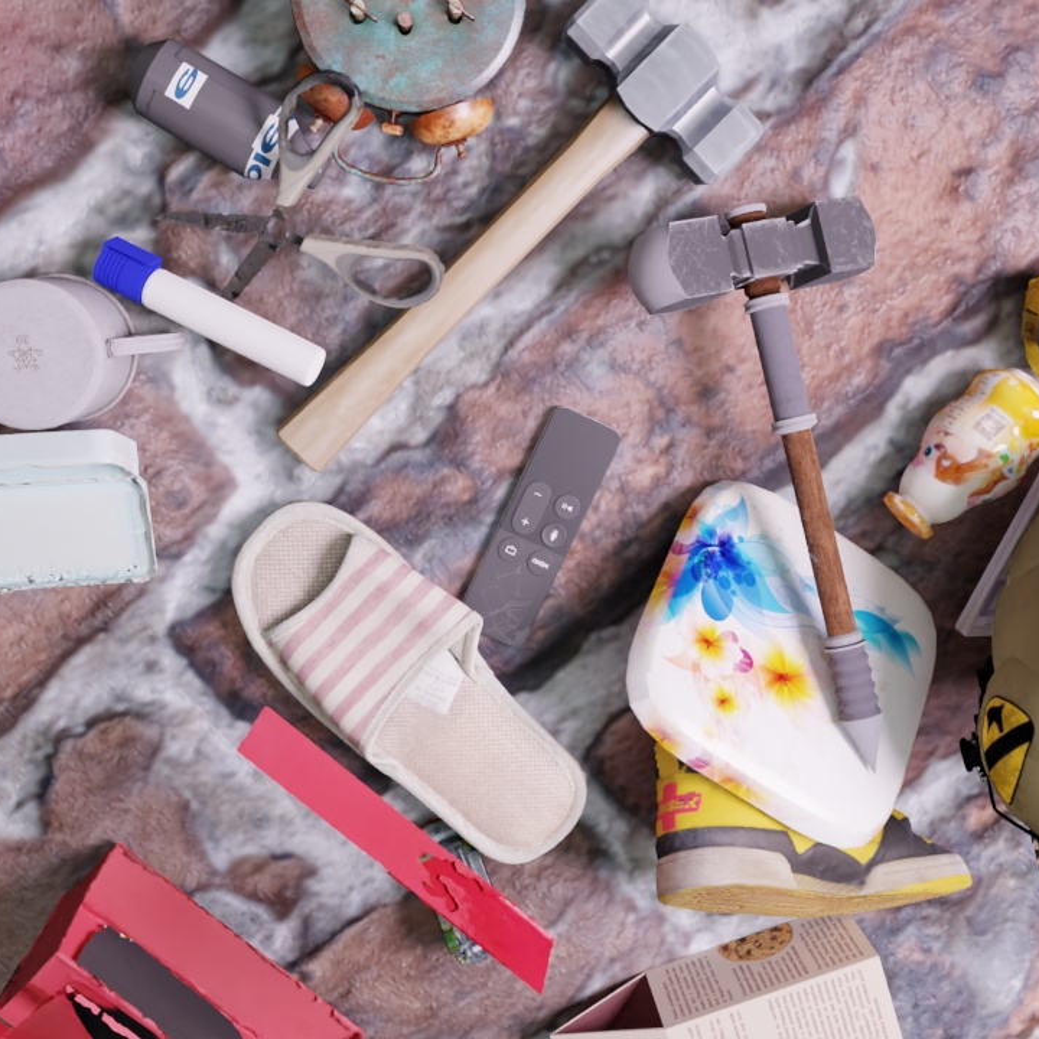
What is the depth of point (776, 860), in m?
0.768
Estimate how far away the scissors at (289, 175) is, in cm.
71.1
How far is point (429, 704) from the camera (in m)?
0.752
